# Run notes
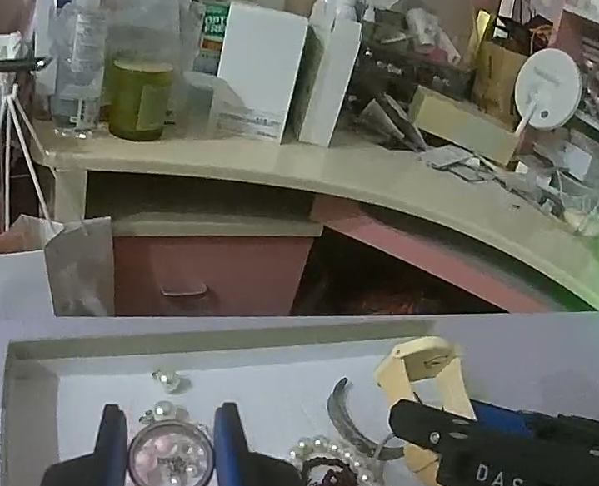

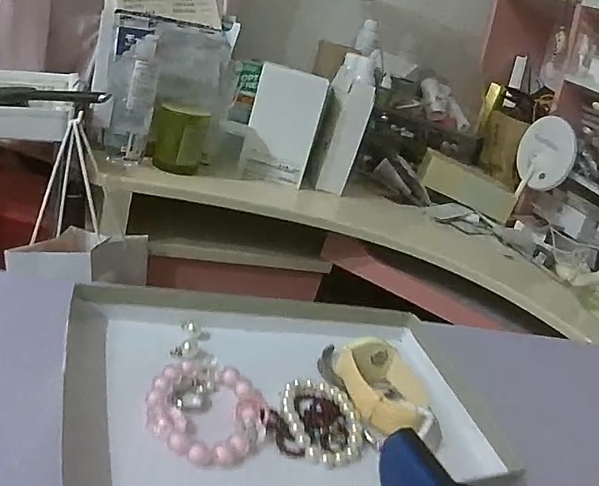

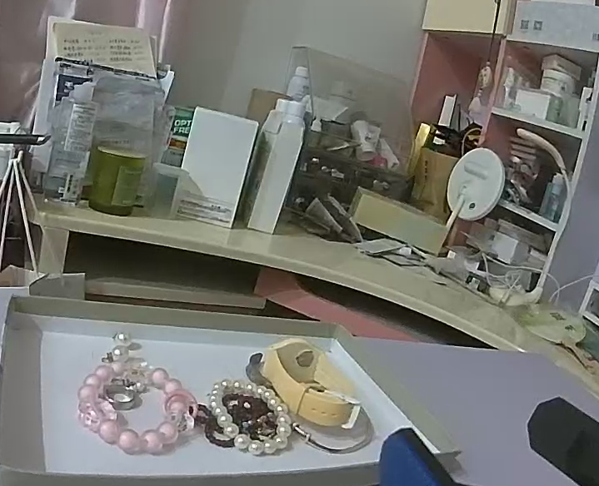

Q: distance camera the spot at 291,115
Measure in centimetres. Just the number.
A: 107.3
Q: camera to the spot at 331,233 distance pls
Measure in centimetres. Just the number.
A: 103.8
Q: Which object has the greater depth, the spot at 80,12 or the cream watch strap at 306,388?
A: spot at 80,12
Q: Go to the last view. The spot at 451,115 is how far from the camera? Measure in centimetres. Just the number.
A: 138.9
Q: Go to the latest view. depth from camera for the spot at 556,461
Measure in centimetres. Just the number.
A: 13.6
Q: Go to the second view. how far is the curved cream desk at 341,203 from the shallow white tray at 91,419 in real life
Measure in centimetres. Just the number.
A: 64.5
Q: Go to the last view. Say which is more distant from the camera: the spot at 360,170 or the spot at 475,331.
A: spot at 360,170
